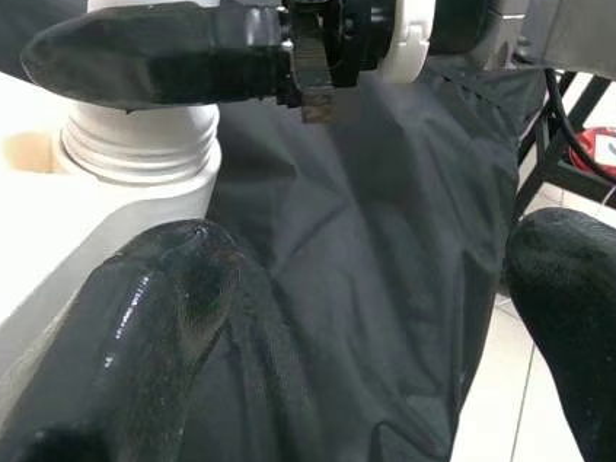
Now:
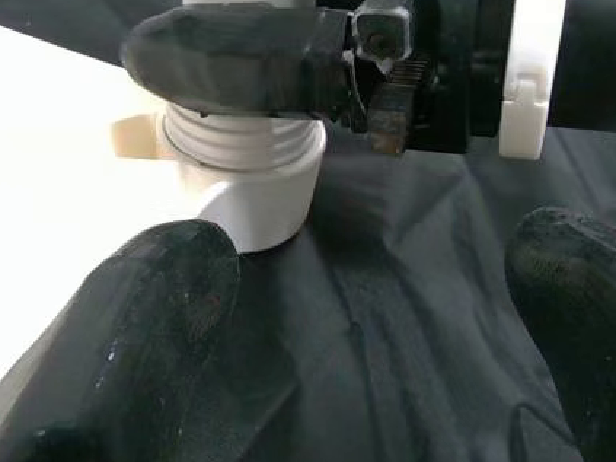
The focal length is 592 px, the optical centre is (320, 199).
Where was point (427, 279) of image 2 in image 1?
[306, 303]
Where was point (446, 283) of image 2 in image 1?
[324, 308]
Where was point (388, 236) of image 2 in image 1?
[272, 262]
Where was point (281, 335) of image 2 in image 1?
hidden
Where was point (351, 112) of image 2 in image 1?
moved
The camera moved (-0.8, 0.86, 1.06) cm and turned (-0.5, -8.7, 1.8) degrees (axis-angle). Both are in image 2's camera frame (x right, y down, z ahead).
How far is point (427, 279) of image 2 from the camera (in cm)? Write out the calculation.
Same point in image 1: (306, 303)
Lens distortion: small
Without the rotation = (306, 303) rotated by (0.5, 8.7, -1.8) degrees = (399, 297)
Shift in x = 399 - 427 = -28 px
Pixels from centre = 399 - 320 = 79 px
Depth = (focal length * move right - pixels from centre * move ahead) / shift = (592 * (-0.8) - 79 * 1.06) / (-28) = (-473.6 - 83.74) / (-28) = -557.34 / (-28) = 19.9 cm
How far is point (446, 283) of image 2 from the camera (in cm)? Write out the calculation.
Same point in image 1: (324, 308)
Lens distortion: small
Without the rotation = (324, 308) rotated by (0.5, 8.7, -1.8) degrees = (418, 302)
Shift in x = 418 - 446 = -28 px
Pixels from centre = 418 - 320 = 98 px
Depth = (focal length * move right - pixels from centre * move ahead) / shift = (592 * (-0.8) - 98 * 1.06) / (-28) = (-473.6 - 103.88) / (-28) = -577.48 / (-28) = 20.6 cm
